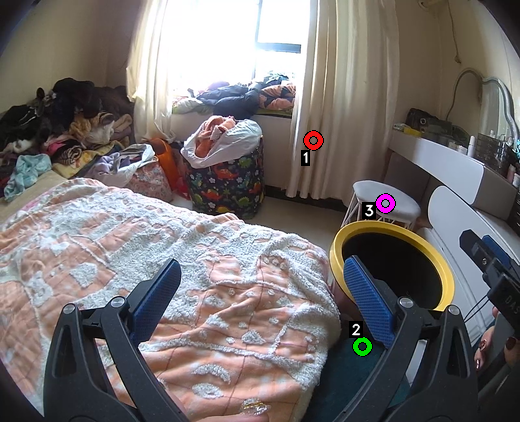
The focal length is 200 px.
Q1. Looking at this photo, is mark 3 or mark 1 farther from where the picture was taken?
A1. Mark 1.

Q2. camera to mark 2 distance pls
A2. Approximately 0.20m.

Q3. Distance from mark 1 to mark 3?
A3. Approximately 0.67m.

